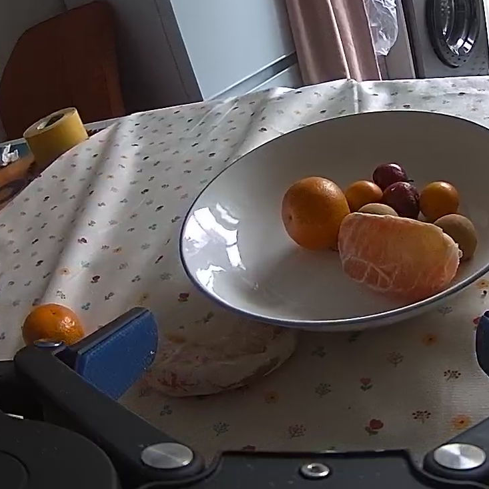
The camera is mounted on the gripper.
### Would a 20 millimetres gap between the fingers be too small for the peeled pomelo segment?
yes

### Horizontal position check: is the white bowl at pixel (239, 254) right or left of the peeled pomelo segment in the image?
left

